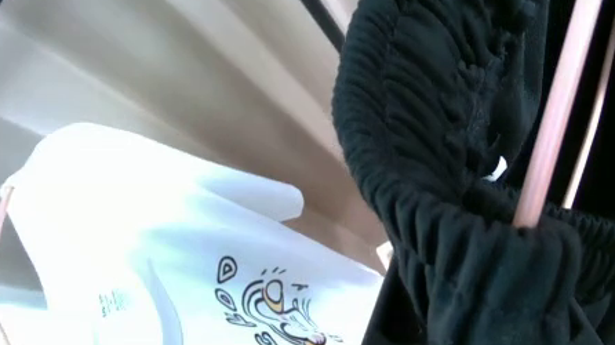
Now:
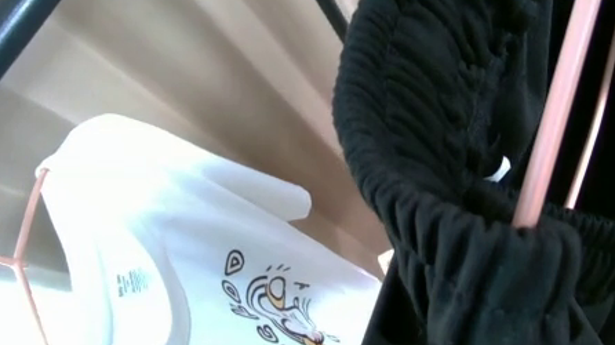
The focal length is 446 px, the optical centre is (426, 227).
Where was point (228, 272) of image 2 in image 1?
[220, 280]
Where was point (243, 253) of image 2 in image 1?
[235, 258]
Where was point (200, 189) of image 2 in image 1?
[187, 197]
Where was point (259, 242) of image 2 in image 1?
[253, 246]
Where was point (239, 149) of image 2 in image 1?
[225, 151]
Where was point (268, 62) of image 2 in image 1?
[248, 58]
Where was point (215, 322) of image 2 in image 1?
[210, 333]
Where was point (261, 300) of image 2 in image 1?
[258, 305]
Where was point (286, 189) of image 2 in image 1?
[276, 189]
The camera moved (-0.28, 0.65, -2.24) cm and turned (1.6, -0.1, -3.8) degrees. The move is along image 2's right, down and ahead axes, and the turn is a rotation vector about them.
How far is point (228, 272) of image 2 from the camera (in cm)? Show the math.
Match in image 1: (220, 280)
Lens distortion: small
Corrected for the turn = (220, 280) rotated by (-1.6, 0.1, 3.8) degrees = (217, 279)
Parallax in x = 217 - 228 = -11 px
Pixels from centre = 217 - 426 = -209 px
Depth = (focal length · move right - pixels from centre · move ahead) / parallax = (446 · (-0.28) - (-209) · (-2.24)) / (-11) = (-124.88 - 468.16) / (-11) = -593.04 / (-11) = 53.9 cm
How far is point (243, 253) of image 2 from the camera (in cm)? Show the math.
Match in image 1: (235, 258)
Lens distortion: small
Corrected for the turn = (235, 258) rotated by (-1.6, 0.1, 3.8) degrees = (234, 258)
Parallax in x = 234 - 243 = -9 px, too small to triangulate
Estimated depth ≈ 57.9 cm
